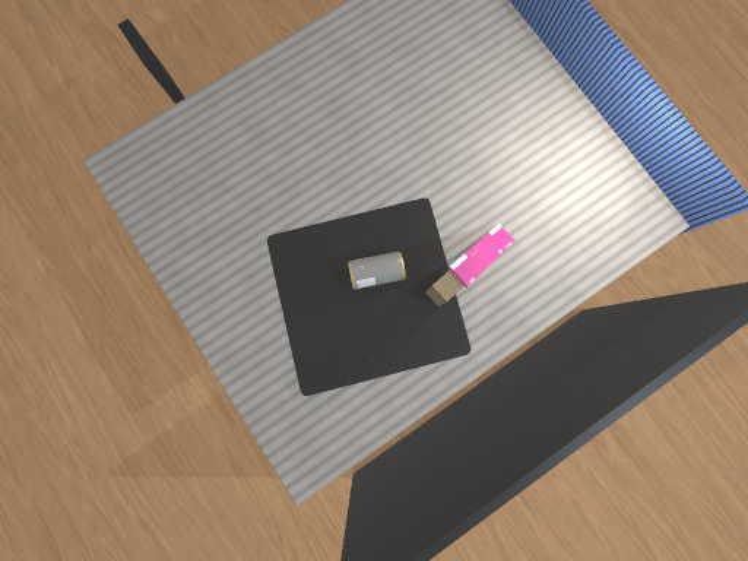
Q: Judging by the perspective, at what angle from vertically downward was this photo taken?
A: Around 8 deg.
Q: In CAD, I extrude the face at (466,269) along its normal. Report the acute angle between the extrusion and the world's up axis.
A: Around 34 deg.
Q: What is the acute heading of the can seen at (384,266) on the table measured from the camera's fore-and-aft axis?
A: Around 76 deg.
